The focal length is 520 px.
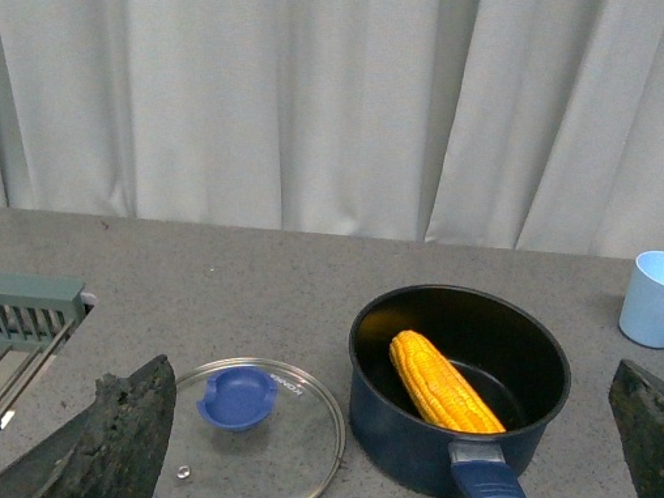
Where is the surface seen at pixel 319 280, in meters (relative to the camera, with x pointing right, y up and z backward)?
(-0.015, -0.038, -0.626)

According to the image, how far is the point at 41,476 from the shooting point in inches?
2.58

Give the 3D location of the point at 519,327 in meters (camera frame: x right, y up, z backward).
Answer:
(0.164, -0.068, -0.448)

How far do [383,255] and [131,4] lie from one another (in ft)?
1.356

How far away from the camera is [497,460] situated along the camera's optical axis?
0.322 m

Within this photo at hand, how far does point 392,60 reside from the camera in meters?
0.595

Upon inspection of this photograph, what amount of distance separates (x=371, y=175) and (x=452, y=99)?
13.2 centimetres

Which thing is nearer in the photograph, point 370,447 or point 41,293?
point 370,447

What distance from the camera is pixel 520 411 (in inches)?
17.38

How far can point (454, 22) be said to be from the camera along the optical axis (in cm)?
58.8

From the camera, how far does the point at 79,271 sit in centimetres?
62.3

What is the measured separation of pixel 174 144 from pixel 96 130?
104mm

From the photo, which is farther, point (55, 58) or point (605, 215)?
point (605, 215)

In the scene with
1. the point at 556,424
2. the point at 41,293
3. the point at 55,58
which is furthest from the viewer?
the point at 55,58

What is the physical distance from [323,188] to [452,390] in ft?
1.228

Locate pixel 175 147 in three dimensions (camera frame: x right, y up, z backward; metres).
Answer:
(-0.200, 0.130, -0.680)

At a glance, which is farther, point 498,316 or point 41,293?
point 41,293

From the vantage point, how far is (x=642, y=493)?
8.6cm

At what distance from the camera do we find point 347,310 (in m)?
0.578

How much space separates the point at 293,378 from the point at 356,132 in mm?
322

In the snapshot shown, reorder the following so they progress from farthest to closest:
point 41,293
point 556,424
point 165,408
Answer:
point 41,293
point 556,424
point 165,408

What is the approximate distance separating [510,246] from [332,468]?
44.5 centimetres

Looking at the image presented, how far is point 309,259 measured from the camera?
2.176 ft
